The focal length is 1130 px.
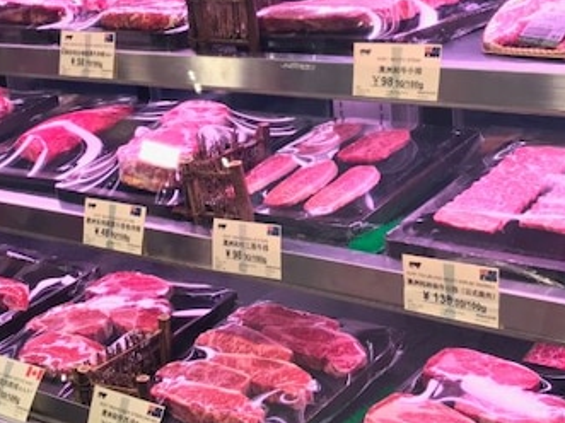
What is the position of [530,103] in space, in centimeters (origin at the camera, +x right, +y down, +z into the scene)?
(39, -17, 179)

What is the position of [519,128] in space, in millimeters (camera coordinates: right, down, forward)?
(503, -177, 2422)

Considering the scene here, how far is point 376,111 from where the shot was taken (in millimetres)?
2563

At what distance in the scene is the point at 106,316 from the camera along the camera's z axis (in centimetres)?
261

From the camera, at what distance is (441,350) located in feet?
7.83

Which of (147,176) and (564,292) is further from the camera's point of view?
(147,176)

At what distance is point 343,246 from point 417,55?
1.29 feet

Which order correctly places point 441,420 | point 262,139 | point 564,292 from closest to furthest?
point 564,292 → point 441,420 → point 262,139

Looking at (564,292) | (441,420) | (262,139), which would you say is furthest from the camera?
(262,139)

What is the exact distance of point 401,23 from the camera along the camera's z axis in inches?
83.2

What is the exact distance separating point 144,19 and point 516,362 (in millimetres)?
1043

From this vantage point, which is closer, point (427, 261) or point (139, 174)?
point (427, 261)

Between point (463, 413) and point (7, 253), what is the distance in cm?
145

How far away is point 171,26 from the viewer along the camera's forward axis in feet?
7.76

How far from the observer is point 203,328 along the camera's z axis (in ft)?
8.46

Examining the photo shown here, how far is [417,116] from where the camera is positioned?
8.18 feet

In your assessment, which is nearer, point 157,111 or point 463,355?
point 463,355

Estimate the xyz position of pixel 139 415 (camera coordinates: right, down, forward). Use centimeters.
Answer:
(-28, 40, 225)

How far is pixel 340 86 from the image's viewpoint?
1.99 m

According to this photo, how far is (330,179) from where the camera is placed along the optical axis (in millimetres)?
2295

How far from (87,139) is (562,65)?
1310mm

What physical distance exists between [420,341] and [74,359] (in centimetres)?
74

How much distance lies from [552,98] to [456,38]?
0.32 metres
